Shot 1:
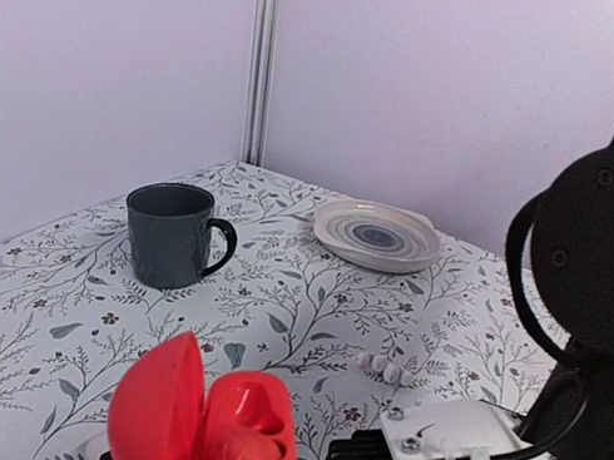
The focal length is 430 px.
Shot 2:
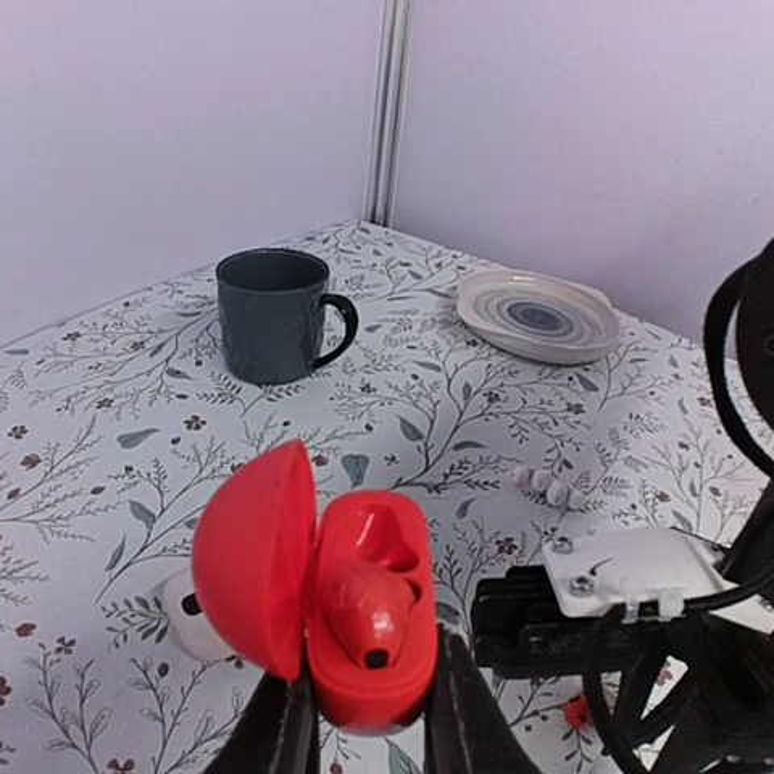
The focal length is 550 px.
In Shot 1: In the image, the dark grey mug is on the left.
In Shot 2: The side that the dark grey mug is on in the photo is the left.
